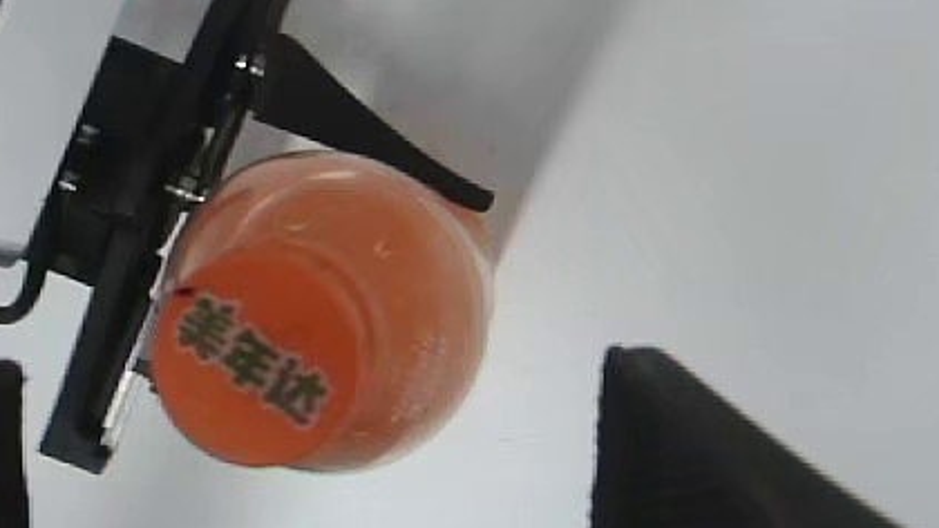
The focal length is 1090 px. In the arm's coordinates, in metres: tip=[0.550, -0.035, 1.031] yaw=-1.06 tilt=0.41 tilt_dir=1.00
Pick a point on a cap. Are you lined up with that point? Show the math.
Cap: pixel (253, 352)
Where the gripper would land: (343, 395)
Offset right in the image ≈ -0.012 m
Offset up in the image ≈ 0.005 m
Image right, in the arm's axes = (cos(yaw), sin(yaw)) = (cos(-1.06), sin(-1.06)) = (0.489, -0.872)
Image up, in the arm's axes = (-sin(yaw), cos(yaw)) = (0.872, 0.489)
Move = offset right * image right + offset up * image up = -0.012 * (0.489, -0.872) + 0.005 * (0.872, 0.489) = (-0.002, 0.013) m
Goal = tip + move = (0.550, -0.035) + (-0.002, 0.013) = (0.548, -0.022) m
Distance to move = sqrt((-0.002)^2 + 0.013^2) = 0.013 m
Lined up (within 0.02 m)? 0.013 < 0.02, so yes
